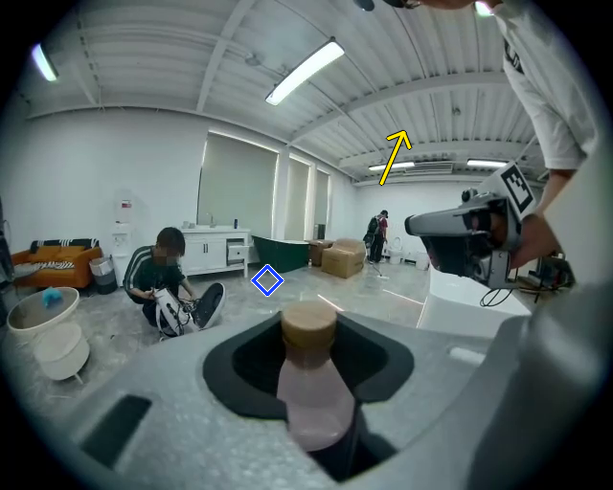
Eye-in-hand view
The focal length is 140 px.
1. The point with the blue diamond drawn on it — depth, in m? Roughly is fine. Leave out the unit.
2.3
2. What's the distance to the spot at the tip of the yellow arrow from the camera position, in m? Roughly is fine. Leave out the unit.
2.2
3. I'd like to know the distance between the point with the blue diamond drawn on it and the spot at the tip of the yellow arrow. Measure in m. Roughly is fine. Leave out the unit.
3.8
